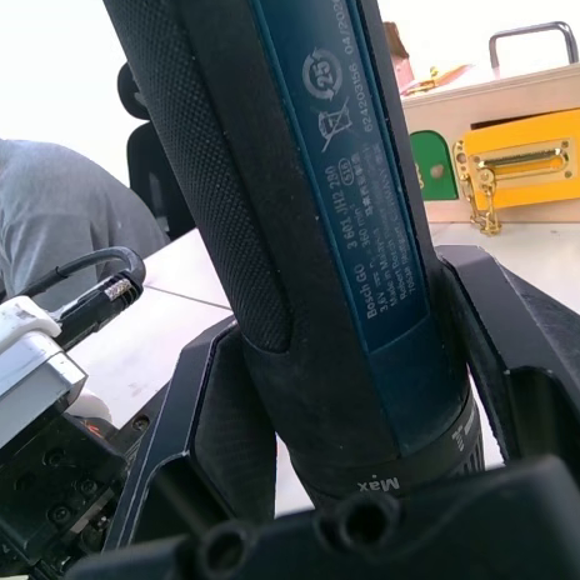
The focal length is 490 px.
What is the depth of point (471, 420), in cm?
8.3
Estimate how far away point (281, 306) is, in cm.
6.6
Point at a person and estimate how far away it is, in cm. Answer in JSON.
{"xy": [34, 218], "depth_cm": 83.4}
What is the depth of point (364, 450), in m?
0.075
